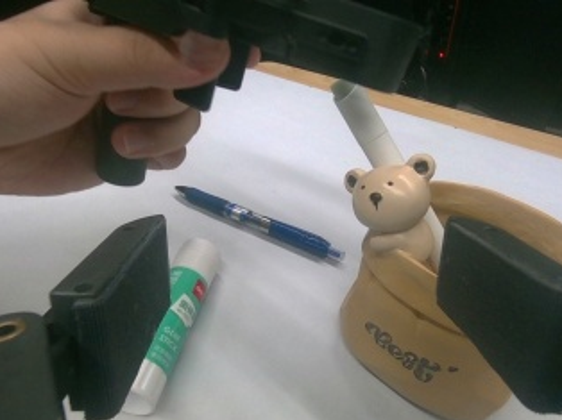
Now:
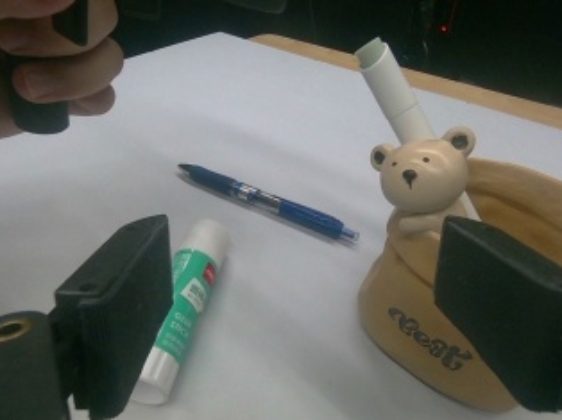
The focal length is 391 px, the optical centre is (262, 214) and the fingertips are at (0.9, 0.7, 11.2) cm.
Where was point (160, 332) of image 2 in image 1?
[149, 345]
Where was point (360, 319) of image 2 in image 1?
[341, 333]
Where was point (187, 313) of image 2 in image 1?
[176, 327]
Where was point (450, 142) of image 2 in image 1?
[412, 167]
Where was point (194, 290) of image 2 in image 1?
[183, 306]
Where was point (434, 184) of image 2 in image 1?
[398, 206]
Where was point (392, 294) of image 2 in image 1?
[368, 308]
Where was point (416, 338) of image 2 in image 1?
[390, 351]
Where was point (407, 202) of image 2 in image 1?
[374, 223]
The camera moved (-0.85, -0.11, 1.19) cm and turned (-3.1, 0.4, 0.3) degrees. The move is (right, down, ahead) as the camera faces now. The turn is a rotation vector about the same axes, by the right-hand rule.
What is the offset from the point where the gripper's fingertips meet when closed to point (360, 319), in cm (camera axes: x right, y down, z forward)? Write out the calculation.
In image 1: (341, 333)
Lens distortion: small
Without the rotation = (341, 333) rotated by (3.1, -0.4, -0.3) degrees = (338, 310)
Disparity in x = 338 - 360 = -22 px
Pixels from centre = 338 - 262 = 76 px
Depth = (focal length × move right - pixels from centre × move ahead) / disparity = (391 × (-0.85) - 76 × 1.19) / (-22) = (-332.35 - 90.44) / (-22) = -422.79 / (-22) = 19.2 cm
Right of the camera = (x - centre x) × depth / focal length = (360 - 262) × 19.2 / 391 = 4.8 cm
Down from the camera = (y - centre y) × depth / focal length = (319 - 214) × 19.2 / 391 = 5.2 cm
From the fingertips = (right, down, depth) - fingertips = (4.8, 5.2, 19.2) - (0.9, 0.7, 11.2) = (3.9, 4.5, 8.0) cm
Between the fingers? no
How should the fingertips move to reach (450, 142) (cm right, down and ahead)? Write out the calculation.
In image 1: (412, 167)
Lens distortion: small
Without the rotation = (412, 167) rotated by (3.1, -0.4, -0.3) degrees = (410, 145)
Disparity in x = 410 - 450 = -40 px
Pixels from centre = 410 - 262 = 148 px
Depth = (focal length × move right - pixels from centre × move ahead) / disparity = (391 × (-0.85) - 148 × 1.19) / (-40) = (-332.35 - 176.12) / (-40) = -508.47 / (-40) = 12.7 cm
Right of the camera = (x - centre x) × depth / focal length = (450 - 262) × 12.7 / 391 = 6.1 cm
Down from the camera = (y - centre y) × depth / focal length = (142 - 214) × 12.7 / 391 = -2.3 cm
From the fingertips = (right, down, depth) - fingertips = (6.1, -2.3, 12.7) - (0.9, 0.7, 11.2) = (5.2, -3.0, 1.5) cm
Between the fingers? no
